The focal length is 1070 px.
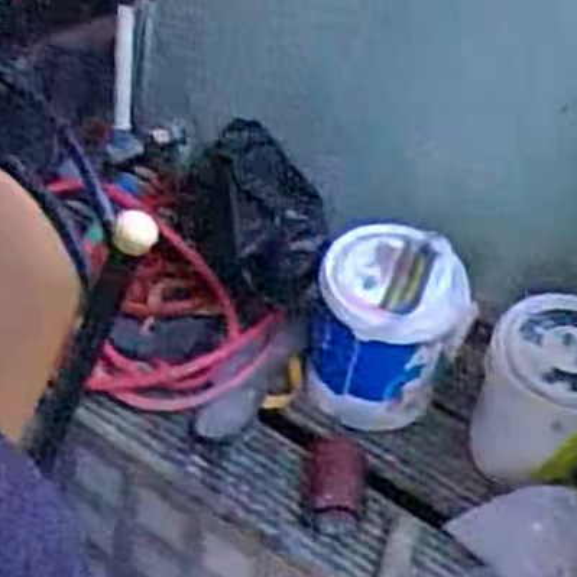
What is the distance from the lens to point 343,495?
4.074 ft

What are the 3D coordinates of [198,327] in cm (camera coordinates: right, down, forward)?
(-11.2, 4.9, 136.0)

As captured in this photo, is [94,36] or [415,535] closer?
[415,535]

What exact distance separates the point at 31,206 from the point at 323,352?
38.7cm

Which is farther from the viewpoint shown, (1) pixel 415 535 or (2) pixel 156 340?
(2) pixel 156 340

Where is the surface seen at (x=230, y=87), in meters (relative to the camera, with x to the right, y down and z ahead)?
(-0.078, -0.271, 1.454)

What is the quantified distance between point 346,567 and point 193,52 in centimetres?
69.7

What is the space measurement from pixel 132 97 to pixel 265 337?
40.4cm

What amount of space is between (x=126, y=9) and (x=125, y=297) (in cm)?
37.0

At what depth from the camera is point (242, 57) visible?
141.6cm

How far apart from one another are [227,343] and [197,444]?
0.447 feet

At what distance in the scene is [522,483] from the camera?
4.041 ft

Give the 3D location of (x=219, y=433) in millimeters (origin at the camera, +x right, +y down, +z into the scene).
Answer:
(-81, 171, 1286)

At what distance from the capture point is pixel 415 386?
126.8 cm

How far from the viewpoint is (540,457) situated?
4.016ft

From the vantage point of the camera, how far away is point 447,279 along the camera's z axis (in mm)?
1203

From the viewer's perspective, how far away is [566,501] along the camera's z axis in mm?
1198

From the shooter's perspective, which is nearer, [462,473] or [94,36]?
[462,473]

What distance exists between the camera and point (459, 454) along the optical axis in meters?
1.290

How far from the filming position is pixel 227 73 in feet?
4.711

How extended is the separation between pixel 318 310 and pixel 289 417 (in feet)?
0.436
